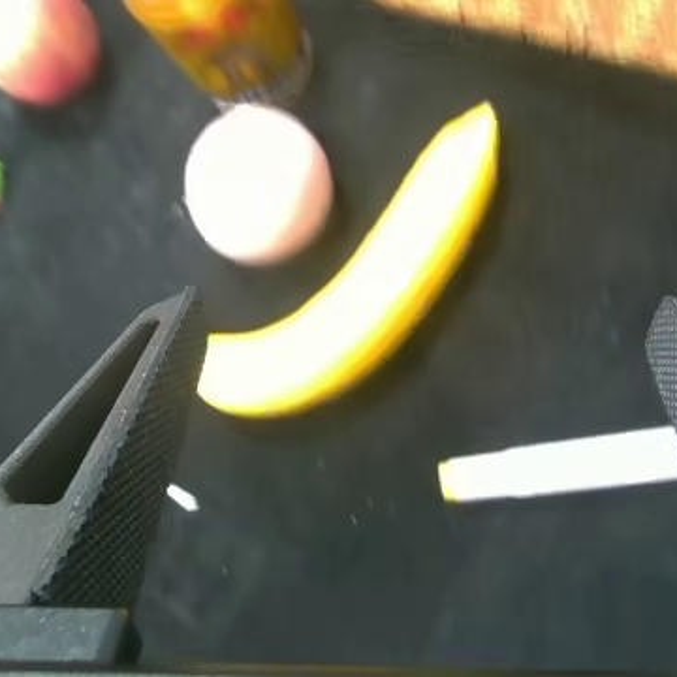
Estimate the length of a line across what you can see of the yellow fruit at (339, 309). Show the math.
True span ≈ 15.8 cm
Edge pixels: (226, 411), (495, 170)
Span in the image = sqrt((495 - 226)^2 + (411 - 170)^2) = 361 px
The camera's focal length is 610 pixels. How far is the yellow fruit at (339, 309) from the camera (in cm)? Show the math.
Depth = focal length * true span / span in the image = 610 * 15.8 / 361 = 26.7 cm
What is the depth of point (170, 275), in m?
0.319
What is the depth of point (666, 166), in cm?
26.4
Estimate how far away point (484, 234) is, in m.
0.279
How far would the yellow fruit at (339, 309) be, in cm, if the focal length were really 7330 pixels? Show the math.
Depth = focal length * true span / span in the image = 7330 * 15.8 / 361 = 320.8 cm
